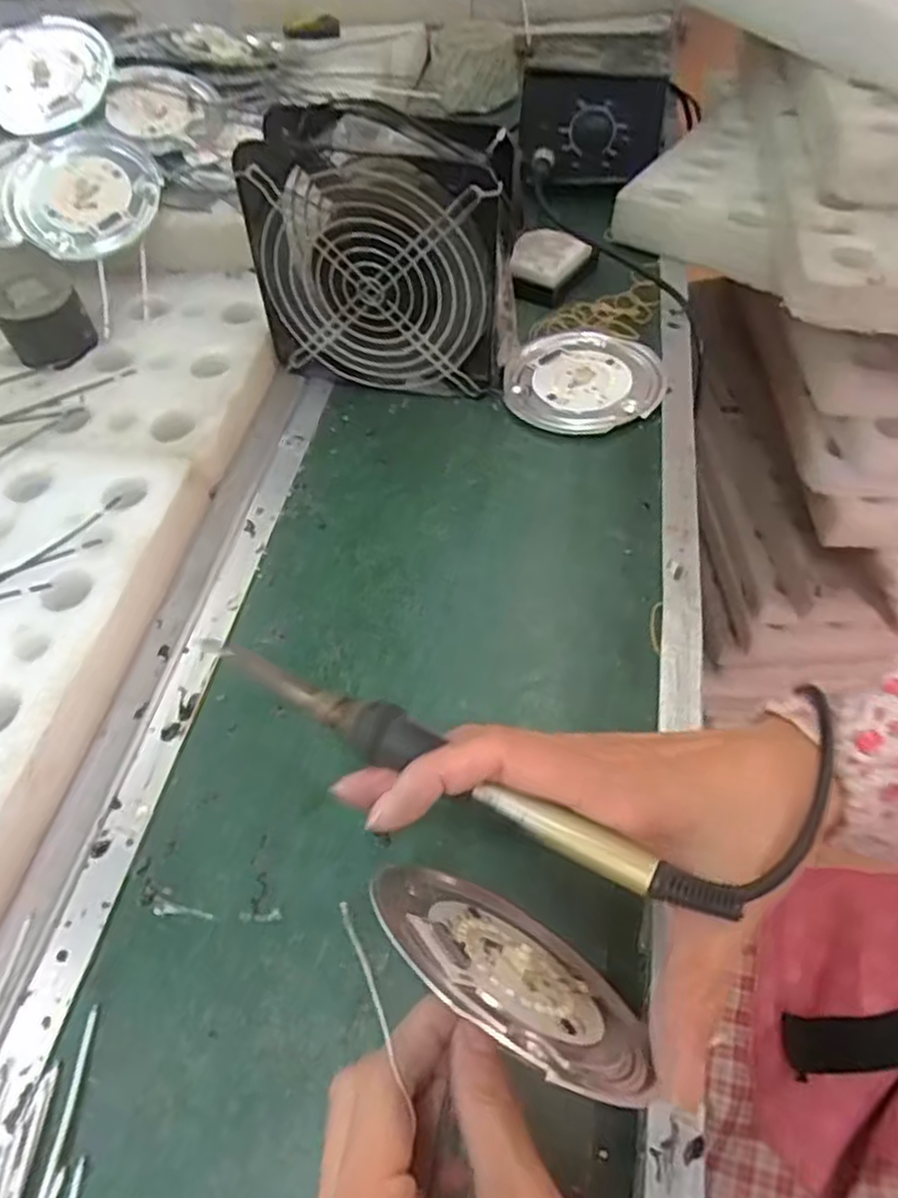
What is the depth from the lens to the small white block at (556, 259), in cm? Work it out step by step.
Edge pixels: (514, 243), (580, 271)
Physical size across the view ≈ 5.4 cm
Apparent size = √((580 − 514)² + (271 − 243)²) = 72 px
Focal length ≈ 740 px
Distance from the camera = focal length × physical size ÷ apparent size = 740 × 5.4 ÷ 72 = 55.5 cm
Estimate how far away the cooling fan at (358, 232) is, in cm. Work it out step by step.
Edge pixels: (378, 103), (378, 390)
Physical size across the view ≈ 17.6 cm
Apparent size = 390 − 103 = 287 px
Distance from the camera = focal length × physical size ÷ apparent size = 740 × 17.6 ÷ 287 = 45.4 cm
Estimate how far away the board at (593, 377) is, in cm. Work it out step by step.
Edge pixels: (503, 383), (664, 383)
Physical size across the view ≈ 10.8 cm
Apparent size = 664 − 503 = 161 px
Distance from the camera = focal length × physical size ÷ apparent size = 740 × 10.8 ÷ 161 = 49.6 cm
